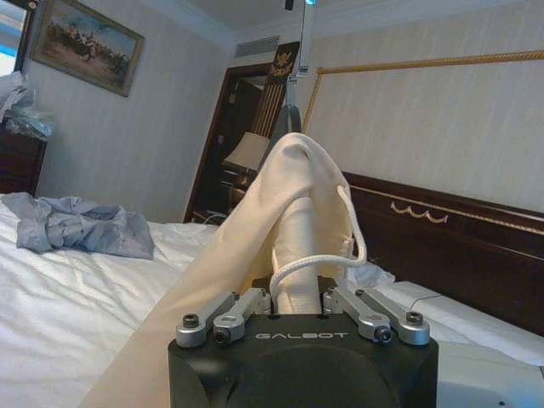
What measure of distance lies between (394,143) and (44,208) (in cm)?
191.1

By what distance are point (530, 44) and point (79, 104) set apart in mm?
3388

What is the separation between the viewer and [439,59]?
2029 mm

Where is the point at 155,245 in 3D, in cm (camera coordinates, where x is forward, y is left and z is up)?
(134.1, 47.6, -14.6)

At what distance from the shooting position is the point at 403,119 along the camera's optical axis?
7.027 feet

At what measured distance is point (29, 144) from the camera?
8.179 feet

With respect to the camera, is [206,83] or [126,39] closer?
[126,39]

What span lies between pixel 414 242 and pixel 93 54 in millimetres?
3128

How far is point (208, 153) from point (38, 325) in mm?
3378

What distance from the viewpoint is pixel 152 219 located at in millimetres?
3748

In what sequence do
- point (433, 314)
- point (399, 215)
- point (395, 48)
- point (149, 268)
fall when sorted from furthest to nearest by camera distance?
point (395, 48)
point (399, 215)
point (433, 314)
point (149, 268)

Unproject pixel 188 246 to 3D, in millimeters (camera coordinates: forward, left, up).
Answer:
(1507, 385, -167)

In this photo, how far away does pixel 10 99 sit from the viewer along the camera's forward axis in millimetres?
2370

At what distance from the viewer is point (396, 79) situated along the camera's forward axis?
2.222 meters

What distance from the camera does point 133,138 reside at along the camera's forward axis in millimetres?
3433

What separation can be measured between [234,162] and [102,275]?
1946 millimetres

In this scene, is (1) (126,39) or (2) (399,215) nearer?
(2) (399,215)

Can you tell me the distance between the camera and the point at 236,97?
12.686ft

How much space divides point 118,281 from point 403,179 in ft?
5.719

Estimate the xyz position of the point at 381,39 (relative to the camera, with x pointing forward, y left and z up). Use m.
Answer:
(2.370, -0.764, 1.206)

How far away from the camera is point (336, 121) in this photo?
8.337ft

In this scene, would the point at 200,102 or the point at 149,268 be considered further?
the point at 200,102

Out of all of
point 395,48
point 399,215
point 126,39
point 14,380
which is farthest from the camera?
point 126,39
